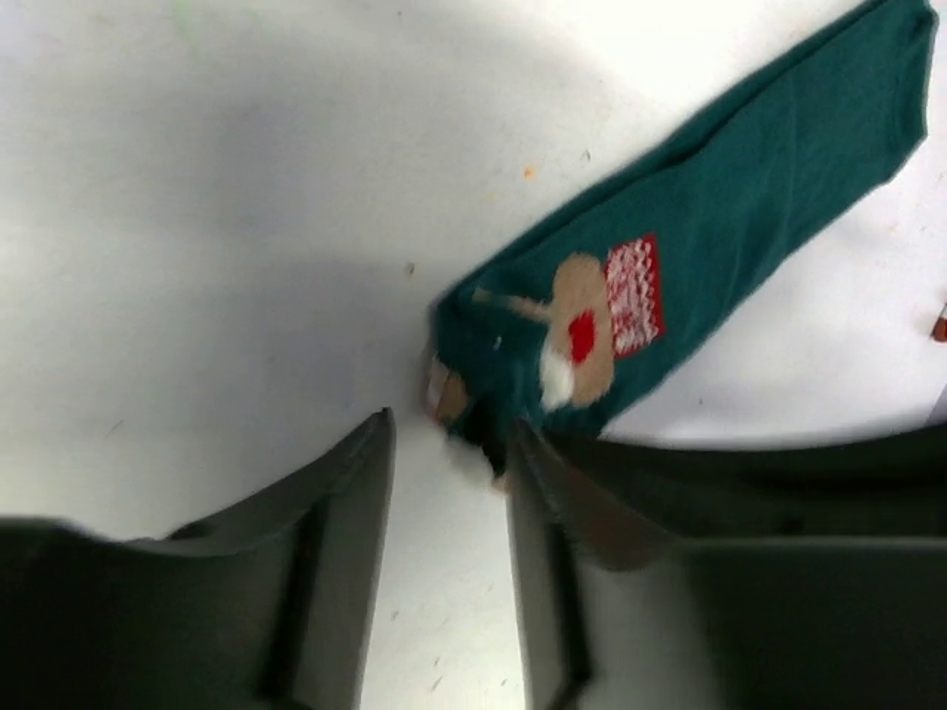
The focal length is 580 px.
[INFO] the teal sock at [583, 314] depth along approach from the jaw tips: 4.4 centimeters.
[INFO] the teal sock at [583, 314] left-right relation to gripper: Right.
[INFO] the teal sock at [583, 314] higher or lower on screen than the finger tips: Higher.
